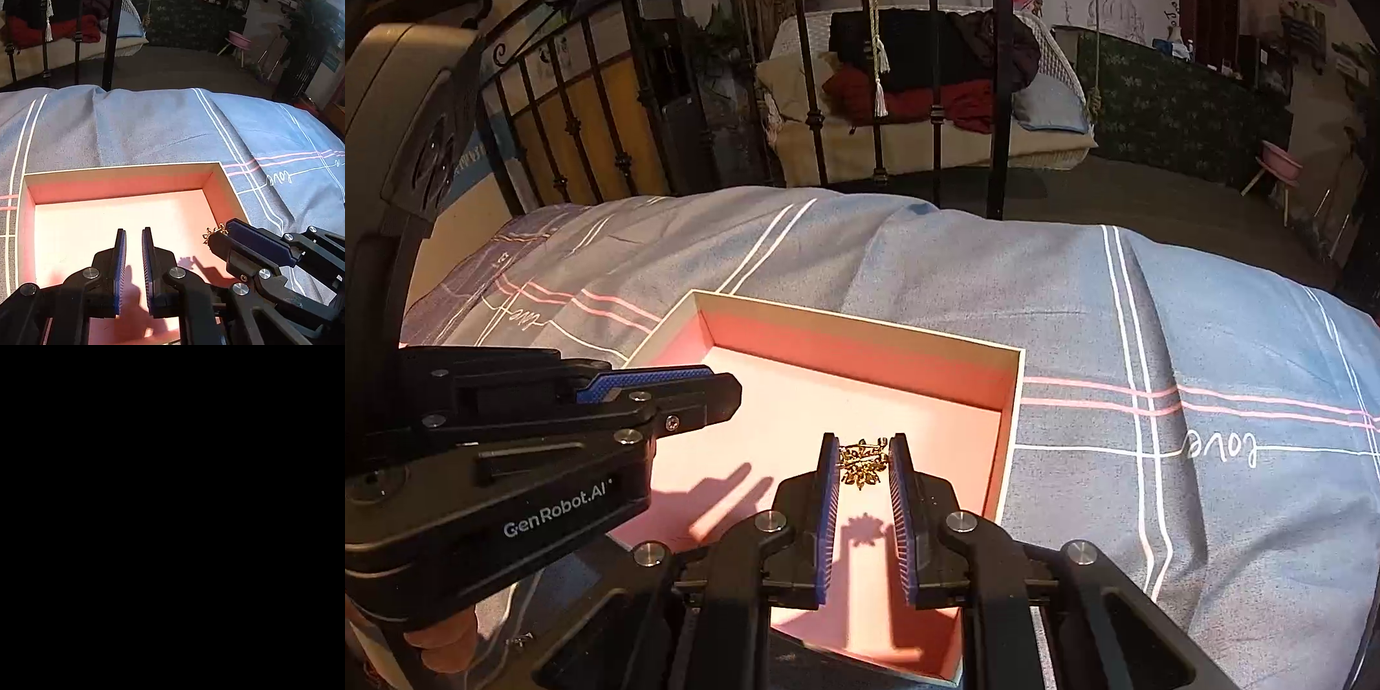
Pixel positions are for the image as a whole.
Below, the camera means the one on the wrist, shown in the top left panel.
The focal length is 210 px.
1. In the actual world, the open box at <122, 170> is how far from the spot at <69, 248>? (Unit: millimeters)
Roughly 87 mm in a straight line.
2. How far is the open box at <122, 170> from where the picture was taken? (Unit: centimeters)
Close to 17.7 cm.
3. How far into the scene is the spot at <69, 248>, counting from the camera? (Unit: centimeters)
The camera is 15.9 cm from the spot at <69, 248>.
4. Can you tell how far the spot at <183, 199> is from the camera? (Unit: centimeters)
Around 23.3 cm.
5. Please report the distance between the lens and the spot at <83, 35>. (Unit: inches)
Somewhere near 34.1 in.
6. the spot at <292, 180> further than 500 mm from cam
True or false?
false
